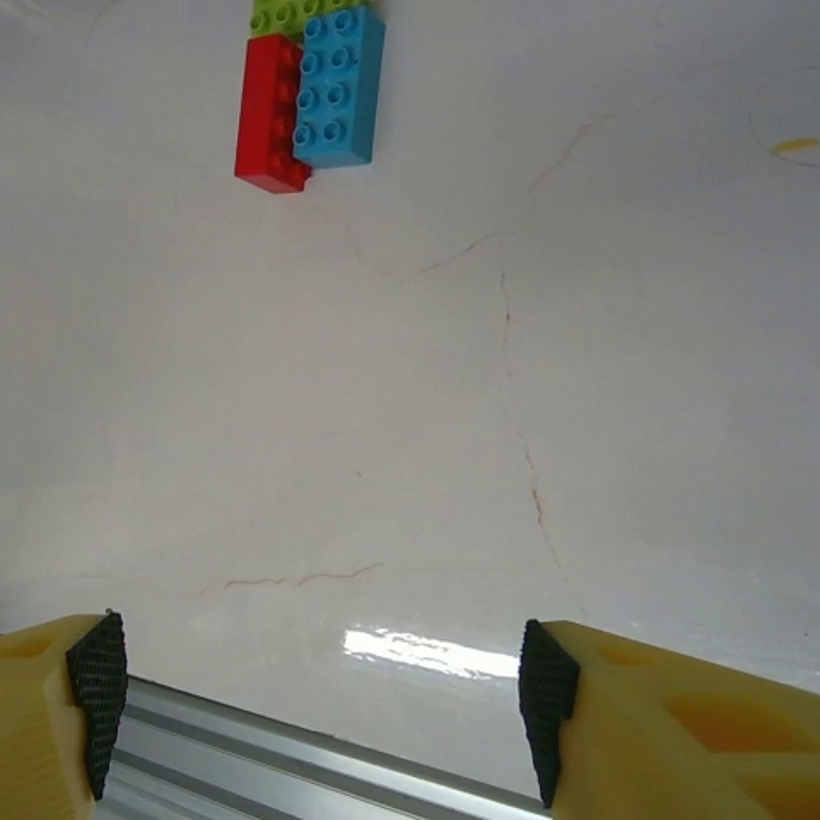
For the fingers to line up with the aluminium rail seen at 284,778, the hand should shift 1.8 centimeters to the left.
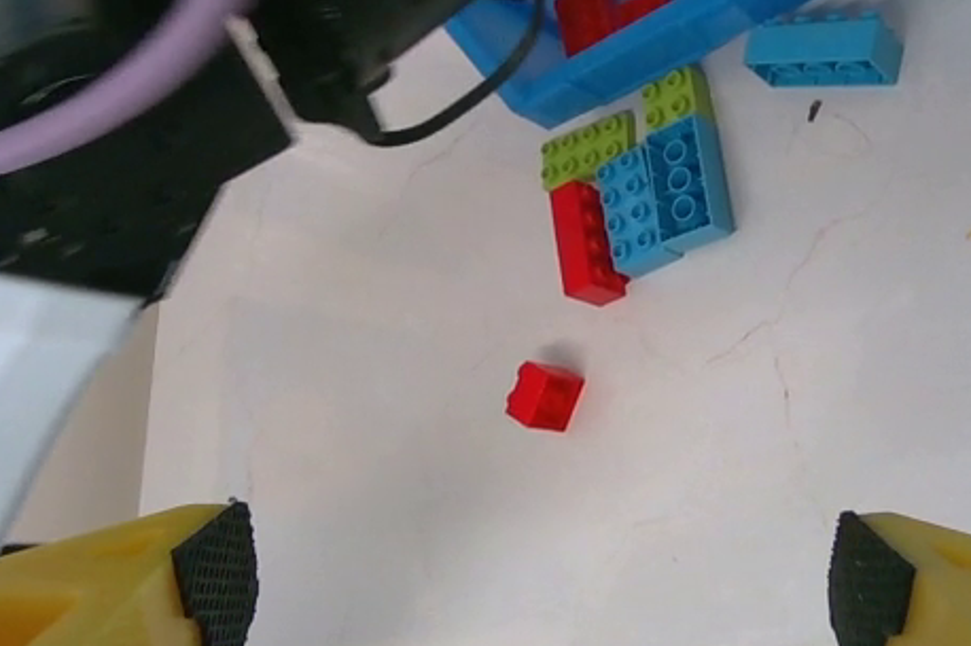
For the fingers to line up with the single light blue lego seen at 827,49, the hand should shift 12.8 centimeters to the right.
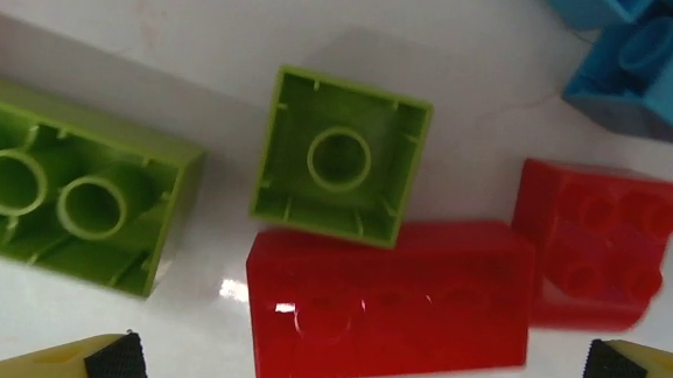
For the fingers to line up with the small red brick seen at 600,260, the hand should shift 5.5 centimeters to the right.
